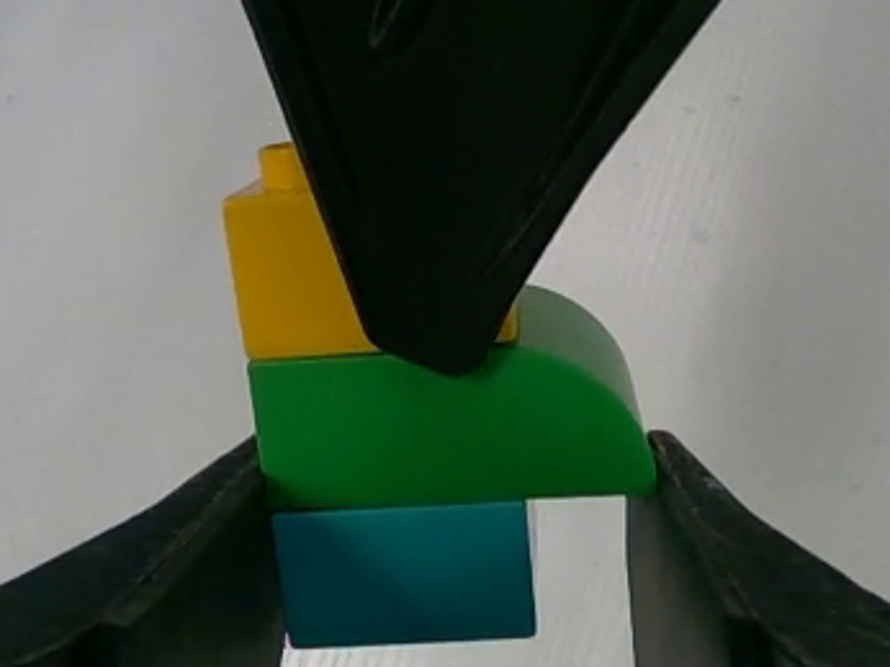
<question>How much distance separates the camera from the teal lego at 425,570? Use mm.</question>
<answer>About 123mm.</answer>
